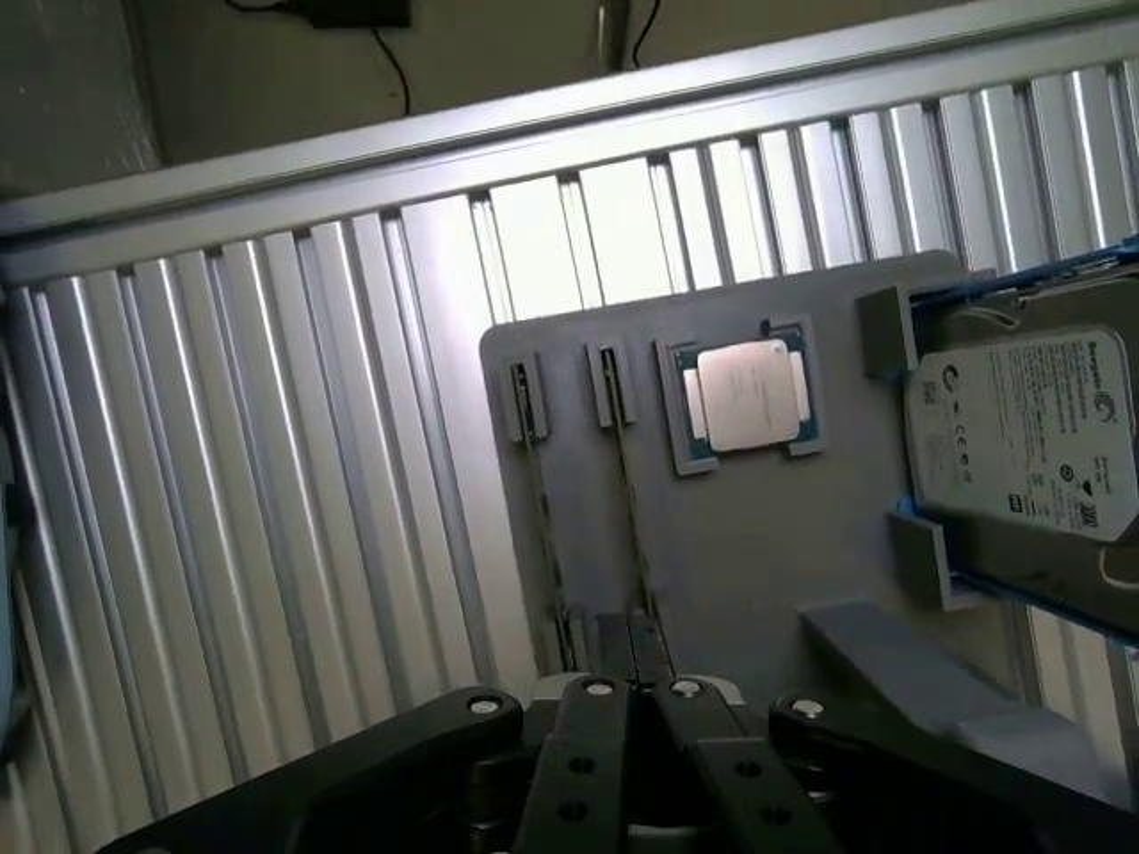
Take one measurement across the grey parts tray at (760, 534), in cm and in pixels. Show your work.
Real size ≈ 17.1 cm
Edges: (510, 522), (905, 476)
Size in pixels = √((905 - 510)² + (522 - 476)²) = 398 px
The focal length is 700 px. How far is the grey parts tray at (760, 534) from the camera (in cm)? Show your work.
Depth = focal length · real size / size in pixels = 700 · 17.1 / 398 = 30.1 cm
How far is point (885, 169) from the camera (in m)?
0.303
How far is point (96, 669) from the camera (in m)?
0.314
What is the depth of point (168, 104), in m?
1.120
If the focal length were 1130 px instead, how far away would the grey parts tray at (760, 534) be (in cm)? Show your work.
Depth = focal length · real size / size in pixels = 1130 · 17.1 / 398 = 48.6 cm
